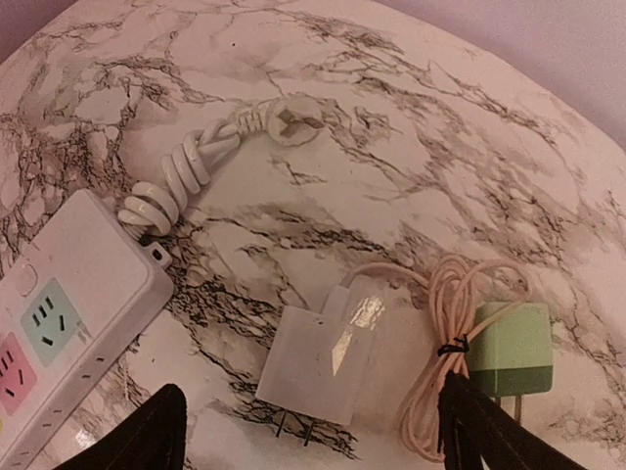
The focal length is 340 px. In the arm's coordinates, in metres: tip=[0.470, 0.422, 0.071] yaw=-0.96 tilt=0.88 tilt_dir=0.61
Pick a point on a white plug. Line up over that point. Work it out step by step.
White plug: pixel (318, 357)
Where the gripper would land: (308, 397)
Error right in the image ≈ 0.004 m
Error up in the image ≈ 0.017 m
Image right, in the arm's axes = (cos(yaw), sin(yaw)) = (cos(-0.96), sin(-0.96)) = (0.574, -0.819)
Image up, in the arm's axes = (-sin(yaw), cos(yaw)) = (0.819, 0.574)
Move = error right × image right + error up × image up = 0.004 × (0.574, -0.819) + 0.017 × (0.819, 0.574) = (0.016, 0.006) m
Target = tip + move = (0.470, 0.422) + (0.016, 0.006) = (0.486, 0.428) m
Length of the move = √(0.016² + 0.006²) = 0.017 m
Lined up to begin with (within 0.02 m)? 0.017 < 0.02, so yes
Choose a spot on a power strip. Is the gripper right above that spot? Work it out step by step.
Power strip: pixel (83, 289)
Where the gripper would land: (308, 397)
Error right in the image ≈ -0.106 m
Error up in the image ≈ 0.042 m
Image right, in the arm's axes = (cos(yaw), sin(yaw)) = (cos(-0.96), sin(-0.96)) = (0.574, -0.819)
Image up, in the arm's axes = (-sin(yaw), cos(yaw)) = (0.819, 0.574)
Move = error right × image right + error up × image up = -0.106 × (0.574, -0.819) + 0.042 × (0.819, 0.574) = (-0.026, 0.111) m
Target = tip + move = (0.470, 0.422) + (-0.026, 0.111) = (0.444, 0.533) m
Length of the move = √((-0.026)² + 0.111²) = 0.114 m
Lined up (within 0.02 m)? 0.114 ≥ 0.02, so no
